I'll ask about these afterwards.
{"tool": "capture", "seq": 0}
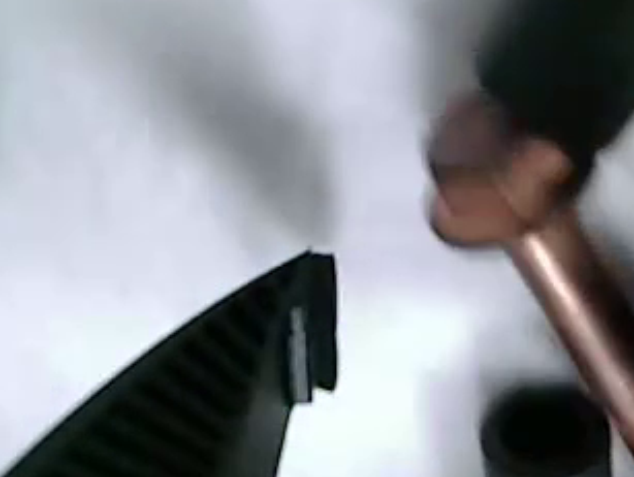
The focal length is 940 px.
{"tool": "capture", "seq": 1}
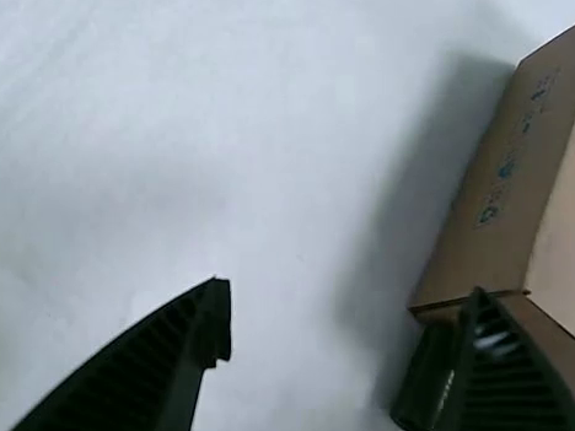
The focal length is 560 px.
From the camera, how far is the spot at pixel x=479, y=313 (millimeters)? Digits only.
117
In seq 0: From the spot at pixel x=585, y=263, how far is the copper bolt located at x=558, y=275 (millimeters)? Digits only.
4
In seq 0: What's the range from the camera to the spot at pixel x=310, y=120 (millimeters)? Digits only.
122
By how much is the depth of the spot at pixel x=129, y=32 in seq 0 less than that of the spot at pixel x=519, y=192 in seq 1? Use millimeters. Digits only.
76
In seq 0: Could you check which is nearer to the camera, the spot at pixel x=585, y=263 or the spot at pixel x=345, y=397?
spot at pixel x=585, y=263
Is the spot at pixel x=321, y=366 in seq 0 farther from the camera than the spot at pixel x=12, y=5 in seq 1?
No
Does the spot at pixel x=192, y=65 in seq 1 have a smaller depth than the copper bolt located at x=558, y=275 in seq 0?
No
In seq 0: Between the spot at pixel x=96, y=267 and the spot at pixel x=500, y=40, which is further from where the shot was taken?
spot at pixel x=96, y=267
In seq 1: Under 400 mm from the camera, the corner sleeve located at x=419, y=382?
Yes
